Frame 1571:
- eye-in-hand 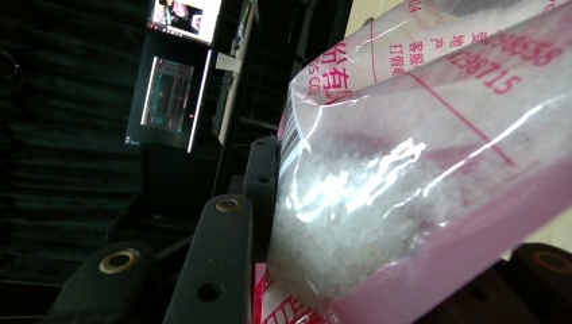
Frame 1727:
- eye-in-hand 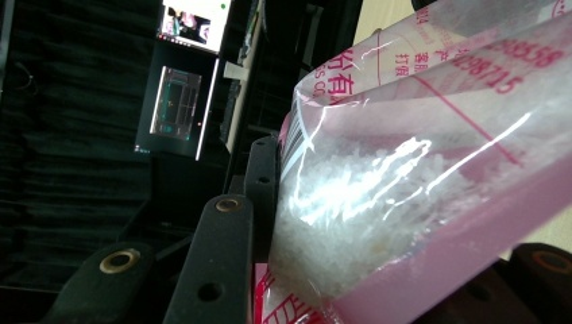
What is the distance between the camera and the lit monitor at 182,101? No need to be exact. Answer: The depth at the lit monitor at 182,101 is 1.7 metres.
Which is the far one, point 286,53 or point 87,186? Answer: Of the pair point 286,53 and point 87,186, the one farther out is point 87,186.
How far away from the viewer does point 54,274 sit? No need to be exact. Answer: From where the picture was taken, point 54,274 is about 2.1 metres away.
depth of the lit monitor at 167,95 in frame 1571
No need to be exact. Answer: From where the picture was taken, the lit monitor at 167,95 in frame 1571 is about 1.7 metres away.
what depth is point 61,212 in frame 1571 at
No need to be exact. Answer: The z-distance from the camera to point 61,212 in frame 1571 is 2.1 metres.
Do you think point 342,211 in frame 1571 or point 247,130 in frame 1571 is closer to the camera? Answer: Of point 342,211 in frame 1571 and point 247,130 in frame 1571, the shallower in depth is point 342,211 in frame 1571.
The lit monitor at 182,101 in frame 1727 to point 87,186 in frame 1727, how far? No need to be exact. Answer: Straight-line distance, the lit monitor at 182,101 in frame 1727 to point 87,186 in frame 1727: 1.1 metres.
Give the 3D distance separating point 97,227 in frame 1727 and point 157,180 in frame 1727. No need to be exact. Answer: The direct distance between point 97,227 in frame 1727 and point 157,180 in frame 1727 works out to 0.7 metres.
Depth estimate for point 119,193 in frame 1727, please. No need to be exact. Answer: Judging by eye, point 119,193 in frame 1727 is 2.2 metres from the camera.
